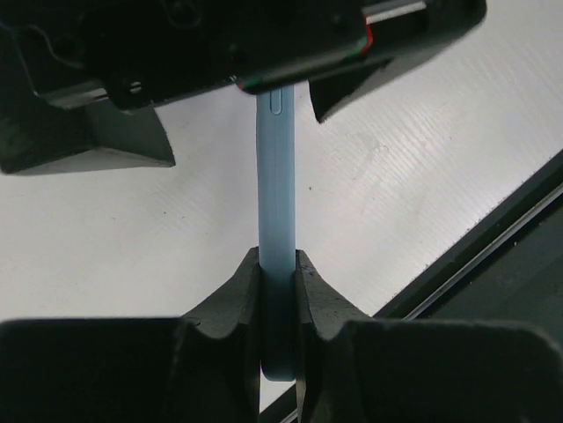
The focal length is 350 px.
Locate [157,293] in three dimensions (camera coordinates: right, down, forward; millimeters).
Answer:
(-109, 66, 296)

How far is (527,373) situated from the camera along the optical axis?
31 mm

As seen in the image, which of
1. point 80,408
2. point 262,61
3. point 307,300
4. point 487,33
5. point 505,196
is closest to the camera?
point 80,408

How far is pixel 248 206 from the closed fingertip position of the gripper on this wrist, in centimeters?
12.9

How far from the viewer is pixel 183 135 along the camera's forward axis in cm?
25.4

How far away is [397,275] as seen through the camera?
0.974ft

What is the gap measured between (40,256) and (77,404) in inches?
12.32

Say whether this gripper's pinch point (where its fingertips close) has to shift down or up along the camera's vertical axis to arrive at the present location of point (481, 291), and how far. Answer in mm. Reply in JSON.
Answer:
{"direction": "down", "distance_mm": 48}

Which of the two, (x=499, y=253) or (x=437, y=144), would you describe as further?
(x=499, y=253)

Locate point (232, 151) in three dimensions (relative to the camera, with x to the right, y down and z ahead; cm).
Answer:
(-3.8, -4.9, 25.9)

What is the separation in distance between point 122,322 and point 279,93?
88 mm

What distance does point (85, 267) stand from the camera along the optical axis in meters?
0.29

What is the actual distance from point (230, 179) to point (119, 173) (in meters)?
0.09

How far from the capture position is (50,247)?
28.0cm

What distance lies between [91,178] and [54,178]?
2.8 cm

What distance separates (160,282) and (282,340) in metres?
0.21

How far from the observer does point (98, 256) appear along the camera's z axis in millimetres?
284

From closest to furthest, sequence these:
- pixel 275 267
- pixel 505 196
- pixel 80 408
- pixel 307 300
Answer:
pixel 80 408 < pixel 307 300 < pixel 275 267 < pixel 505 196

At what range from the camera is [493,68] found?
0.807ft

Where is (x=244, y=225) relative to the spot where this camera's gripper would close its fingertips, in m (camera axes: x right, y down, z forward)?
(-0.029, -0.011, 0.129)

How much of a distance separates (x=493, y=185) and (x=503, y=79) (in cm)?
7.9

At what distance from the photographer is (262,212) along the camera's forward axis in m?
0.11

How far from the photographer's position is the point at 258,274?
0.376 ft

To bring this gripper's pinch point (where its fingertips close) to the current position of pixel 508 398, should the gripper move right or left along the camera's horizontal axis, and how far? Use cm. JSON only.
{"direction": "right", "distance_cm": 2.1}

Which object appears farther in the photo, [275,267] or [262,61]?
[275,267]

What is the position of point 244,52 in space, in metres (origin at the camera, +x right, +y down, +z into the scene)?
(-0.007, -0.030, 0.063)

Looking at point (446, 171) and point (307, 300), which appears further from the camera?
point (446, 171)
